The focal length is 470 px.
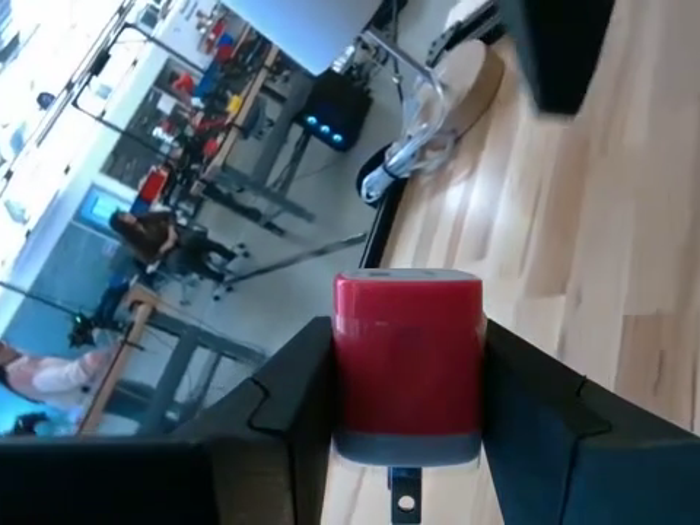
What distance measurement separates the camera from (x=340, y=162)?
373.8 centimetres

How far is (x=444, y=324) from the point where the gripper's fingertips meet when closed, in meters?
0.03

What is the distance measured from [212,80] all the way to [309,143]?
1.01 m

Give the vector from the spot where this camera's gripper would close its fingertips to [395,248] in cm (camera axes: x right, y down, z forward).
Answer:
(4.5, -3.7, 47.6)

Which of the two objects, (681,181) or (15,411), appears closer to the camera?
(681,181)

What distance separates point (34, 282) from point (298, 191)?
216.4cm

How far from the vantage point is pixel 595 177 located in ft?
1.20

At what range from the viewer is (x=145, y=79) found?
3.88 metres

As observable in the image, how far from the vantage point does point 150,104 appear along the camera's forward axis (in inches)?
153.31

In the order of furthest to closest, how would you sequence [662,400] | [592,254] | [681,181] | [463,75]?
[463,75] → [592,254] → [681,181] → [662,400]

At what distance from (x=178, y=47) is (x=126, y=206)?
4.532 ft

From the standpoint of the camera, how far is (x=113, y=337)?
3.41 meters

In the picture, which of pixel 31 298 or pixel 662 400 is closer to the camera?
pixel 662 400

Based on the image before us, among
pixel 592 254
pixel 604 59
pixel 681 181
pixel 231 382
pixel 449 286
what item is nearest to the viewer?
pixel 449 286

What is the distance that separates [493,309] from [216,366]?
317.8 cm

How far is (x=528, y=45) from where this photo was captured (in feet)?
0.39

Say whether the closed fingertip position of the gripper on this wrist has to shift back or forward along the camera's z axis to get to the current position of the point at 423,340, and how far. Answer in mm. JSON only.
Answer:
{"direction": "back", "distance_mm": 26}

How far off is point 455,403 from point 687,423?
0.22 metres

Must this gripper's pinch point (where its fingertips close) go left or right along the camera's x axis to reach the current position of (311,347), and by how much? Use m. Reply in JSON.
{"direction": "left", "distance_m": 0.019}

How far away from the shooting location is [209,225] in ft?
12.79

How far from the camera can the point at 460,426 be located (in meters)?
0.08

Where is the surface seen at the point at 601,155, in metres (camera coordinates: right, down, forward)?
(0.200, -0.085, 0.371)

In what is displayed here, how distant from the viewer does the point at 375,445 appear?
0.09 m

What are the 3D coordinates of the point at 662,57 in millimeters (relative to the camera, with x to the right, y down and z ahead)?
(245, -160, 364)

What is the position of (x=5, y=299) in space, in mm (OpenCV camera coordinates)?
(-2702, 292, 3697)

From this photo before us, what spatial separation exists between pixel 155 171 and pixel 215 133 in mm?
642

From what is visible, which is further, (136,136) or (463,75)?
(136,136)
